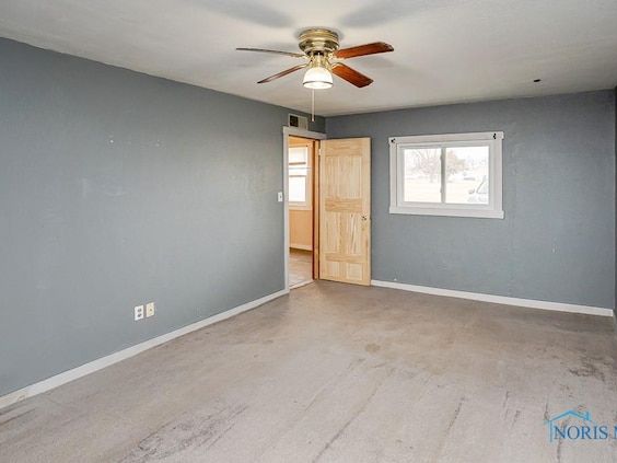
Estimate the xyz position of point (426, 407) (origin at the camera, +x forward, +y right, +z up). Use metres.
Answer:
(2.74, 0.74, -1.10)

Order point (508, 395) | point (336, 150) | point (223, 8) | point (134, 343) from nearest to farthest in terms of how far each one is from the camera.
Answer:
point (223, 8)
point (508, 395)
point (134, 343)
point (336, 150)

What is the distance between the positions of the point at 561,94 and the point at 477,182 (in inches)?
48.7

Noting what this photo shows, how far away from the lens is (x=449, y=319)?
14.8 ft

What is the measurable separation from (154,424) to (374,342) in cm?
197

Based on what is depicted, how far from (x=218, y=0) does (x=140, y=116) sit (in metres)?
1.70

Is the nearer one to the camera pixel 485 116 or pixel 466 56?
pixel 466 56

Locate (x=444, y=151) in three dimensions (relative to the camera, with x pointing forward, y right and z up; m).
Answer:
(5.35, 1.67, 0.98)

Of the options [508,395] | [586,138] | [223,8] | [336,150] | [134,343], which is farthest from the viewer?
[336,150]

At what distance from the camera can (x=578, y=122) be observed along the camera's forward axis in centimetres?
454

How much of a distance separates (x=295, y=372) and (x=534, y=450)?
63.7 inches

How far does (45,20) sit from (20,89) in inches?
22.9

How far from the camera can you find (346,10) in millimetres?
2370

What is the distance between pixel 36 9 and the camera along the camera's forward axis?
2.35m

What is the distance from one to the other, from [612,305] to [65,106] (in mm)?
5333

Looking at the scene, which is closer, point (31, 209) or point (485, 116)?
point (31, 209)

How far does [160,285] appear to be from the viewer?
154 inches

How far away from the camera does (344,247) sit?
20.0 ft

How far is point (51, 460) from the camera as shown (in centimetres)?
227

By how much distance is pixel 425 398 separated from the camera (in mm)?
2848

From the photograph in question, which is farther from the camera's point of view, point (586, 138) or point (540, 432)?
point (586, 138)

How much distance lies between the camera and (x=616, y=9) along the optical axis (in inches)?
92.6

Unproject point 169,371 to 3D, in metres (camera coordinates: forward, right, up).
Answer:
(3.32, -1.05, -1.05)
